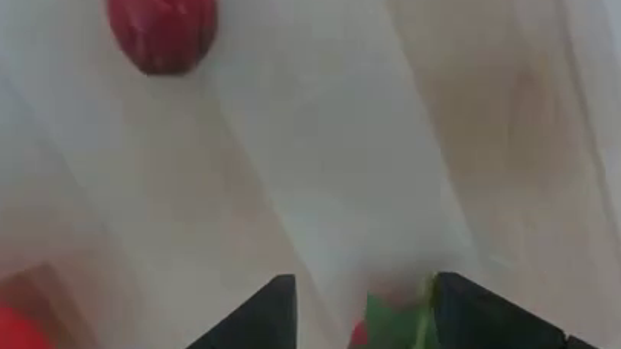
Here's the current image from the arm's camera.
Of the spot at pixel (347, 250) and the spot at pixel (179, 32), which is a longer way from the camera? -> the spot at pixel (347, 250)
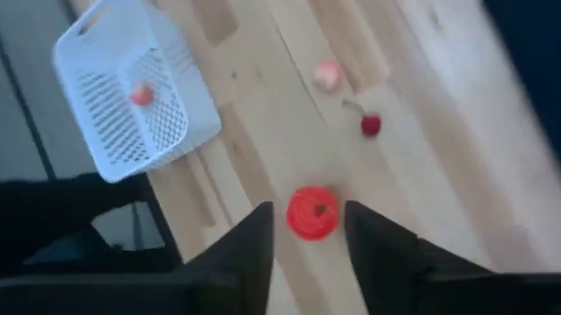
Of the spot at pixel (306, 25) and the spot at pixel (476, 253), which is a longer way from the camera? -> the spot at pixel (306, 25)
